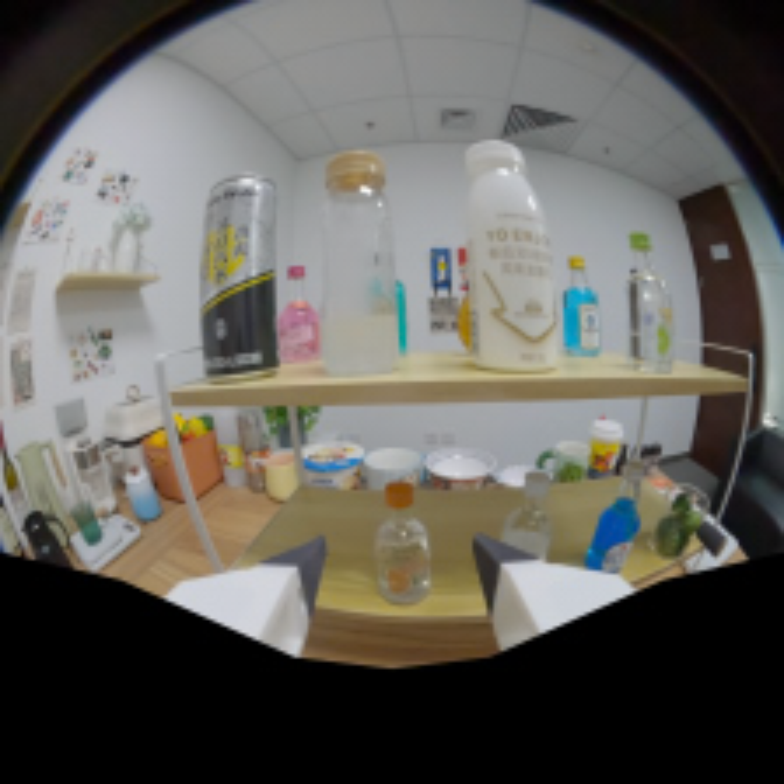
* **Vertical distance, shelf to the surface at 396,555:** 2.2 inches
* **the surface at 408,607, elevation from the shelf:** 0.0 inches
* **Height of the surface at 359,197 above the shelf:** 10.9 inches
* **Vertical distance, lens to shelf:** 7.6 inches
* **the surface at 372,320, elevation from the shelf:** 7.9 inches
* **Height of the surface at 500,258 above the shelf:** 9.1 inches
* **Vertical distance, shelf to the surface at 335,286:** 8.7 inches
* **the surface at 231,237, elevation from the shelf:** 10.4 inches
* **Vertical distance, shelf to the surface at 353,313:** 8.1 inches
